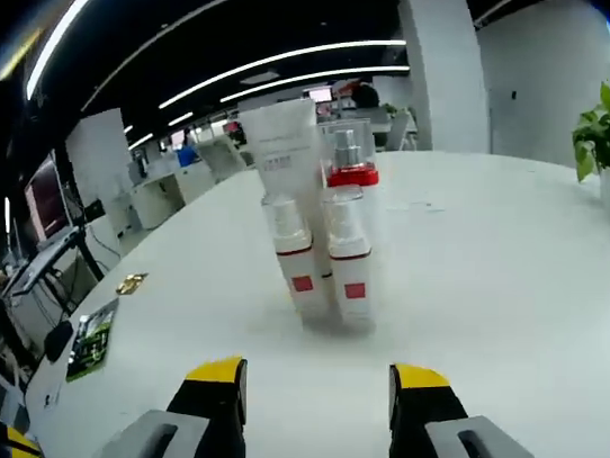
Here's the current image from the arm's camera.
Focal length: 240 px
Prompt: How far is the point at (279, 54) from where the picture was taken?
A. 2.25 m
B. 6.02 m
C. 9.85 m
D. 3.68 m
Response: D

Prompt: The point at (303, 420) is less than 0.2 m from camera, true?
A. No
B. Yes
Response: B

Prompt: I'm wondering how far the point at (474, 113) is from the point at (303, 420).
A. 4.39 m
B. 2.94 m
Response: B

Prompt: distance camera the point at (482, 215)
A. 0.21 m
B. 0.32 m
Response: B

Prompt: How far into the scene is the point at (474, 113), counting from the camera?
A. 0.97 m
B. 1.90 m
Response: B

